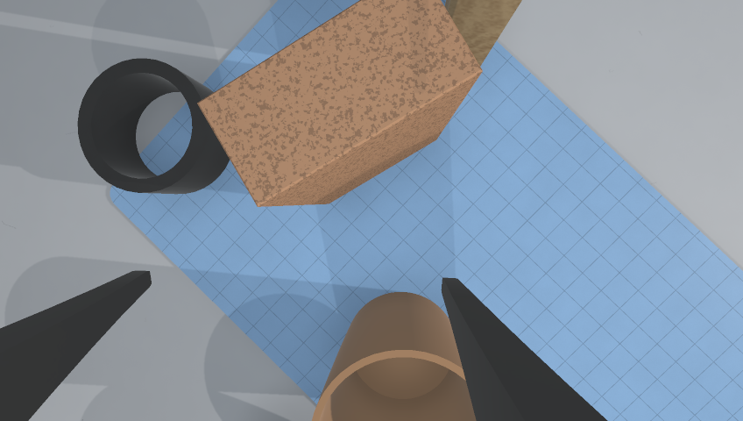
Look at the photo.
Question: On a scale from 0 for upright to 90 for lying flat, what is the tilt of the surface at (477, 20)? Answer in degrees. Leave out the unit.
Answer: 0

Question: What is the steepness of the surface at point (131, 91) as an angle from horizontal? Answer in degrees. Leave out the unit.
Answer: 90

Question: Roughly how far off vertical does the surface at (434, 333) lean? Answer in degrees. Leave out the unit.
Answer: 0

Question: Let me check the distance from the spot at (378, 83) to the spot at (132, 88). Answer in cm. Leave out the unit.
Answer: 24.2

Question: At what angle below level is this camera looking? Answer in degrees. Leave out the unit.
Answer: 86

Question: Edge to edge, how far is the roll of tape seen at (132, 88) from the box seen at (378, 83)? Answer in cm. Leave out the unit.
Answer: 5.7

